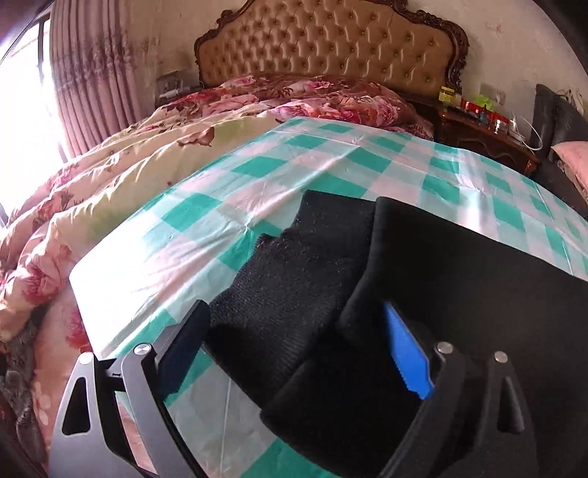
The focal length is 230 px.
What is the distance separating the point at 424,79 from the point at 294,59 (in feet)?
2.799

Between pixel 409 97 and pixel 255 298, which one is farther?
pixel 409 97

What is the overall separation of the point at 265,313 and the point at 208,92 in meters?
1.309

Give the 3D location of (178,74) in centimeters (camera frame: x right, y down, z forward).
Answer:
(-115.0, -167.6, 157.3)

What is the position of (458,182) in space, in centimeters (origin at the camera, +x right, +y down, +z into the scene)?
(25.1, -9.2, 27.1)

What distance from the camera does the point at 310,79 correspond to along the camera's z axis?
1.009m

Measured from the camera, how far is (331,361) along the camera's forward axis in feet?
0.295

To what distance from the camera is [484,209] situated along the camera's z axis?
0.709ft

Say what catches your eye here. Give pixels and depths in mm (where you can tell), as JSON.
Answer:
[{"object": "floral quilt", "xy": [110, 177], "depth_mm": 456}, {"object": "green-and-white checked cloth", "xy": [294, 177], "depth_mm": 261}, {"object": "dark wooden nightstand", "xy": [485, 136]}, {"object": "pants", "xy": [294, 294], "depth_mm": 116}, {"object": "tufted headboard", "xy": [331, 48]}]

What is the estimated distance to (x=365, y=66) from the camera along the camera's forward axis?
100.4 cm

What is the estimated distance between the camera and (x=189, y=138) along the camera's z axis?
1.353 feet

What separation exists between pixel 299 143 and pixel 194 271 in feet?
0.887

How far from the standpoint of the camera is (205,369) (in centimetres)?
11.1

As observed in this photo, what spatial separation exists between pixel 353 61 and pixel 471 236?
4.665 feet

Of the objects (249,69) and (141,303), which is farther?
(249,69)

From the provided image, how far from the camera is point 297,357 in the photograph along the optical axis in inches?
3.66

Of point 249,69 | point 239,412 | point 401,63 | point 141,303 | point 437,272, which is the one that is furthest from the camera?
point 249,69

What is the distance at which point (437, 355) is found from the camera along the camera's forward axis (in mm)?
61
